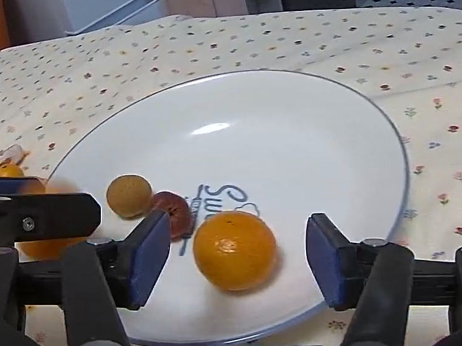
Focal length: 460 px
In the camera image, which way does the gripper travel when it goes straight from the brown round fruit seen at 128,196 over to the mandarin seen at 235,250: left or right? Right
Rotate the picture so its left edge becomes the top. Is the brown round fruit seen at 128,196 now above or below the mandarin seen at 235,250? Above
